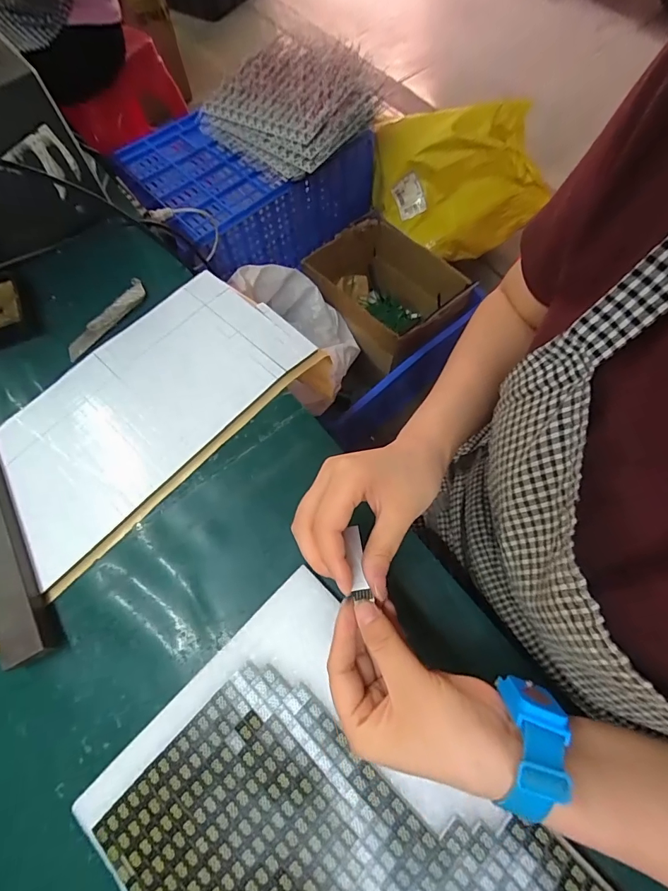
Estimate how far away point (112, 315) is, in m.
0.414
